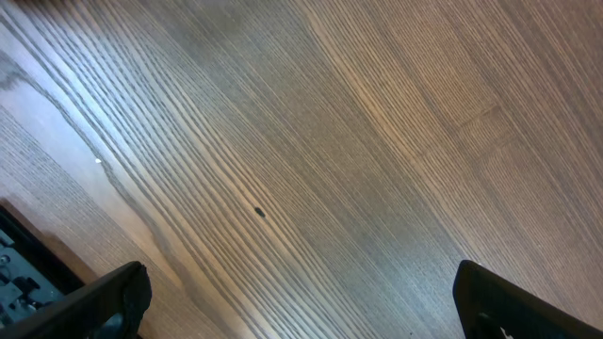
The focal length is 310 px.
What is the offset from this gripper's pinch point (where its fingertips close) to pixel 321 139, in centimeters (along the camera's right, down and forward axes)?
(1.9, -6.2, 19.3)

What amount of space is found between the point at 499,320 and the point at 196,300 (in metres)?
0.328

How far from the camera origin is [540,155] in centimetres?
28.5

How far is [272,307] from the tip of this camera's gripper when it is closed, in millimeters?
269

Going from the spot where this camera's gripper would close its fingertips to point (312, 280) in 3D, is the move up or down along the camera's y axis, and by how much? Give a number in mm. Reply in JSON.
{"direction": "down", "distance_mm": 83}

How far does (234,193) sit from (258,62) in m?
0.127

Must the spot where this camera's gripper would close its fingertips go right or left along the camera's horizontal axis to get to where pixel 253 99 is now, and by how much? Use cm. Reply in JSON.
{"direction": "left", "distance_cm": 4.3}

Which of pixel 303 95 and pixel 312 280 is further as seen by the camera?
pixel 312 280

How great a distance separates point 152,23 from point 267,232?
0.221 metres

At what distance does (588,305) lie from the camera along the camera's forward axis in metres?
0.322

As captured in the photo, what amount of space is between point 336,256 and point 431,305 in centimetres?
11.8

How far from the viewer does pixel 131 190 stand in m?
0.307

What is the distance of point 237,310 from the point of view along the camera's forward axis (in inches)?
13.29

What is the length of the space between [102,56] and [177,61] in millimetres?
70

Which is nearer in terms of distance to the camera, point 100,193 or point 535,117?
point 535,117

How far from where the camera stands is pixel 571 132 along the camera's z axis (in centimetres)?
27.9

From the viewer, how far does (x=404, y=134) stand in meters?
0.284

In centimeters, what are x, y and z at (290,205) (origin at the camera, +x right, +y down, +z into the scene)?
(-1.2, 3.5, 30.5)

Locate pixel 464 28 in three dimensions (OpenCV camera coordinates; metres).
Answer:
(0.139, -0.122, 0.261)

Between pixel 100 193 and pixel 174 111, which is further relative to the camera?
pixel 100 193

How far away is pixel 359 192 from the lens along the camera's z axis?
0.299 meters

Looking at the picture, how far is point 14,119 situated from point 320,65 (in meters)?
0.299

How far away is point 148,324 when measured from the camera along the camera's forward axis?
34.7 centimetres

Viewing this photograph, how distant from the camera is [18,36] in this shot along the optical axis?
274 millimetres

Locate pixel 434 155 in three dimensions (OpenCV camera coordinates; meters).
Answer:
(0.125, -0.014, 0.288)
